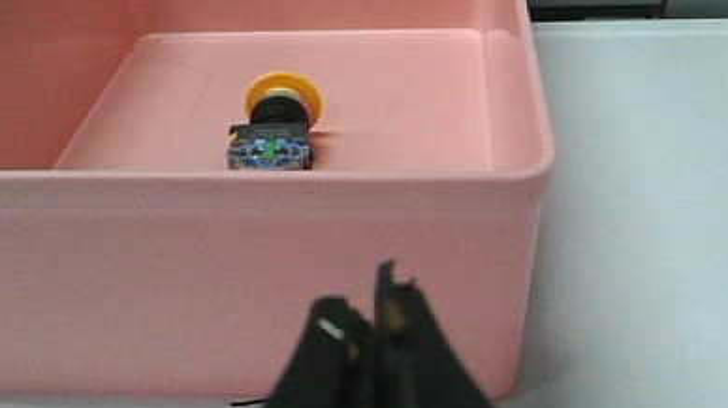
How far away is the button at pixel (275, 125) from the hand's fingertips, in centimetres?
Estimated at 31.9cm.
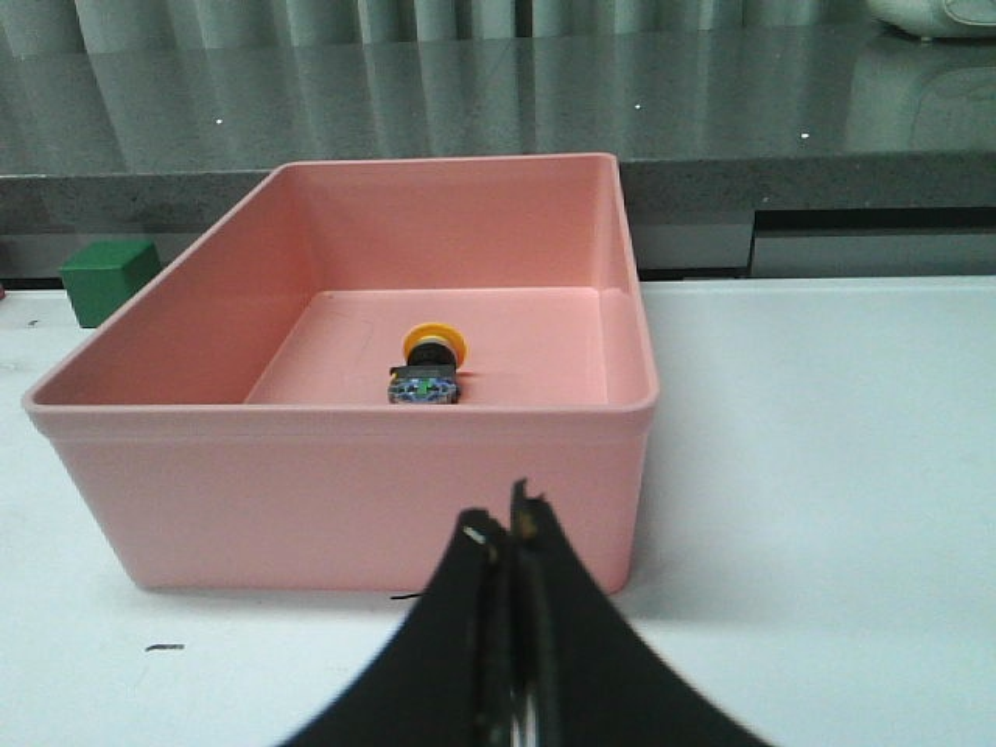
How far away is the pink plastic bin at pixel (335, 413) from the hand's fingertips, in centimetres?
Estimated at 17.2cm.
